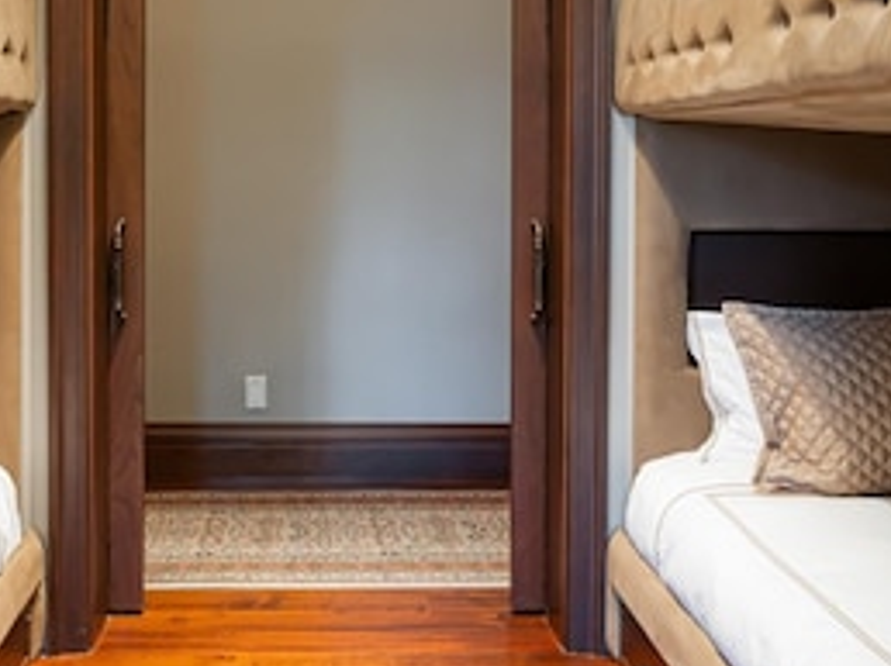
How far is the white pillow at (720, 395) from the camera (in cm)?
237.9
